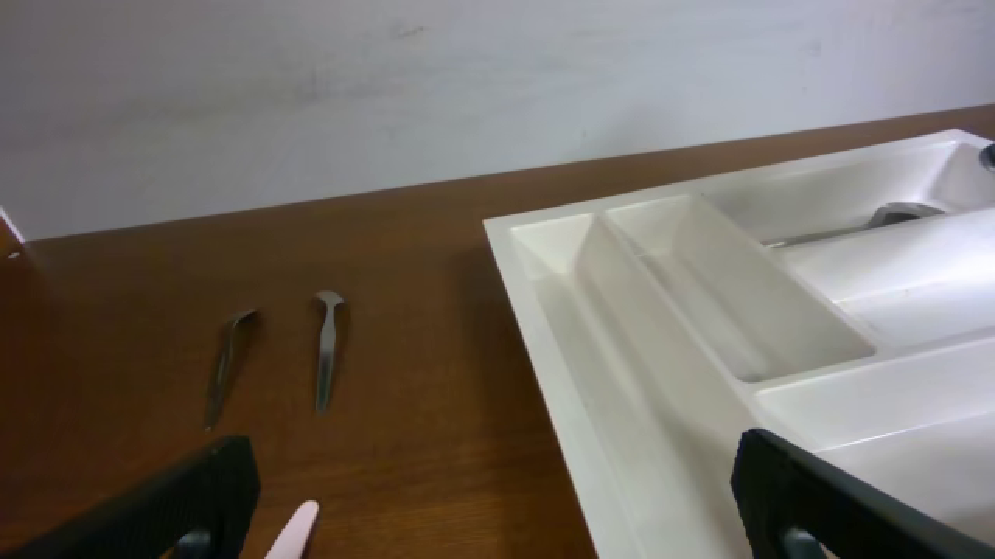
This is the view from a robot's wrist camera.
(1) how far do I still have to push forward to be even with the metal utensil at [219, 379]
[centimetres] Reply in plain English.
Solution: About 22.0 cm along the axis.
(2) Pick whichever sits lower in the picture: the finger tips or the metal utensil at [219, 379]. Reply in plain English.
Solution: The finger tips are lower in the picture.
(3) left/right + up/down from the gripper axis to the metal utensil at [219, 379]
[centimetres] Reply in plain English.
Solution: Shift 20.0 cm left and 15.0 cm down.
